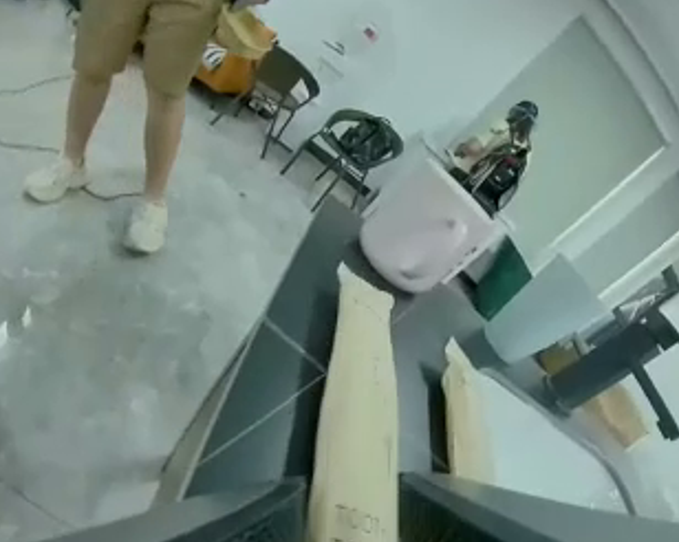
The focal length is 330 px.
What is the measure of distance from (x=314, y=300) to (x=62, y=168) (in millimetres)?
1289

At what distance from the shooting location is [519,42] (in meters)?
2.228

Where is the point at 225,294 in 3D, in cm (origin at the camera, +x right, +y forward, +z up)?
(-42.1, 120.5, -8.0)

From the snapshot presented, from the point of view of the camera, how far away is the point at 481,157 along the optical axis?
2.042 m

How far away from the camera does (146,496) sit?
23.44 inches

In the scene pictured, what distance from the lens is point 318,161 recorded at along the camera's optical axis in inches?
113.37

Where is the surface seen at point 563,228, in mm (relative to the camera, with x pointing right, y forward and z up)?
(2235, 3006, 483)

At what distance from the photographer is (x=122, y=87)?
1726mm

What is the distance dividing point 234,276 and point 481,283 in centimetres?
239.2

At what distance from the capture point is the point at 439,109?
256.6 cm

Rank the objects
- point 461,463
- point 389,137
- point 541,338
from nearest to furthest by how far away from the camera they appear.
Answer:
point 461,463
point 541,338
point 389,137

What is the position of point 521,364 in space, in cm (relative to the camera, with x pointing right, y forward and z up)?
(22.8, 37.5, -11.3)

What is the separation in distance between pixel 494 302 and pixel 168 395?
8.745 feet

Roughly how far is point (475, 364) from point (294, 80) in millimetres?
2121

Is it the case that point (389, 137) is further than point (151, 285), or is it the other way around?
point (389, 137)

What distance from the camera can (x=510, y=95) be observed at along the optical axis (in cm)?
248.9

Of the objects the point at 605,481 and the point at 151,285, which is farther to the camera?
the point at 151,285

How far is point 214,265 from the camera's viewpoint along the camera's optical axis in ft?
4.168

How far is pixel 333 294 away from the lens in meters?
0.223

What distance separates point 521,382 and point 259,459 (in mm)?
339

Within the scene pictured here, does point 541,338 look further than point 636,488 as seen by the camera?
No

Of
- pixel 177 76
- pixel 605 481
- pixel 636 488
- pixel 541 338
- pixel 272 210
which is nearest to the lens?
pixel 541 338

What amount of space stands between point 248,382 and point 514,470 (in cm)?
22.7
